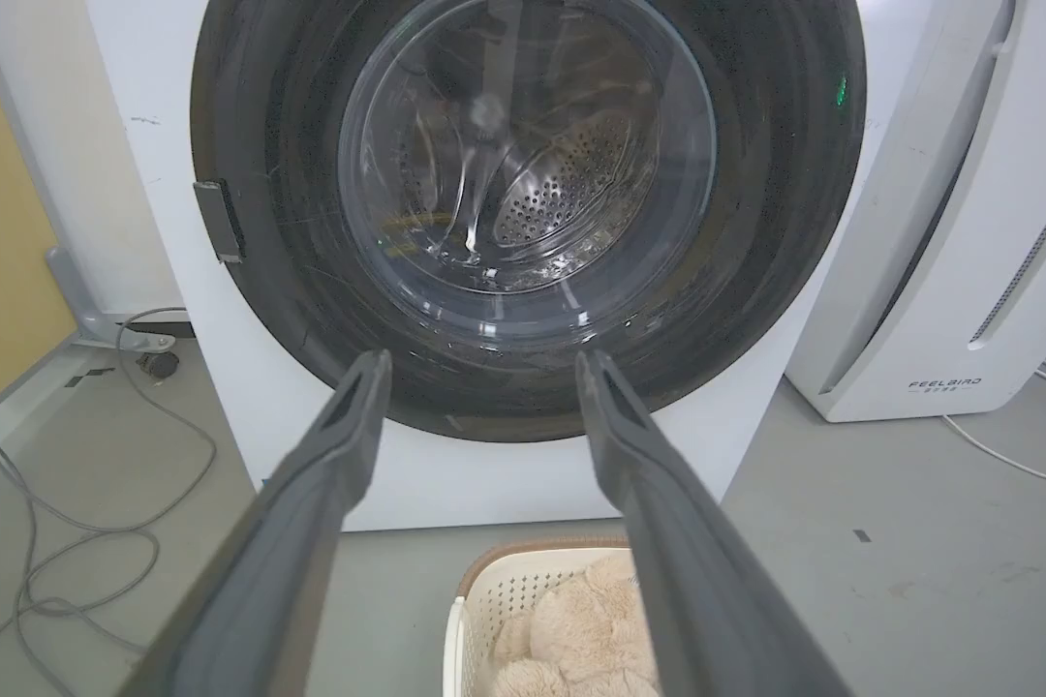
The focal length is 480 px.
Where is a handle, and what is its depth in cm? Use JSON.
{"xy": [219, 222], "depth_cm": 35.1}
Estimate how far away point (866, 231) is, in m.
0.728
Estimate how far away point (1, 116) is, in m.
0.750
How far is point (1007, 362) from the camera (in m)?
0.768
